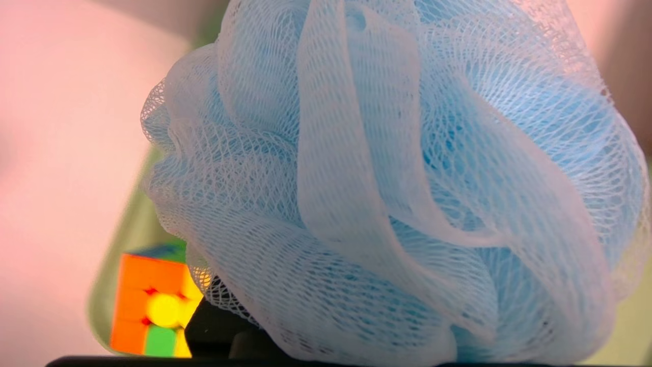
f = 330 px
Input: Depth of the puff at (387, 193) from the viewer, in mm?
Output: Roughly 60 mm.
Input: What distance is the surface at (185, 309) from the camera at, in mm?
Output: The camera is 184 mm from the surface at (185, 309).
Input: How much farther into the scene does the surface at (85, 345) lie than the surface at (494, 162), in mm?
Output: It's 184 mm deeper.
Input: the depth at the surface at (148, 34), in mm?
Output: Around 243 mm.
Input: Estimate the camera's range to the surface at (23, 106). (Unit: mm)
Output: The camera is 246 mm from the surface at (23, 106).
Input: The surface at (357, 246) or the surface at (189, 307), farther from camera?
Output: The surface at (189, 307) is further away.
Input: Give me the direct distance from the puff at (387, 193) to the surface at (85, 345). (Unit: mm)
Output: About 291 mm, straight-line.
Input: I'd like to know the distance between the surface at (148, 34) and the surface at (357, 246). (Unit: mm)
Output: Best guess: 261 mm.
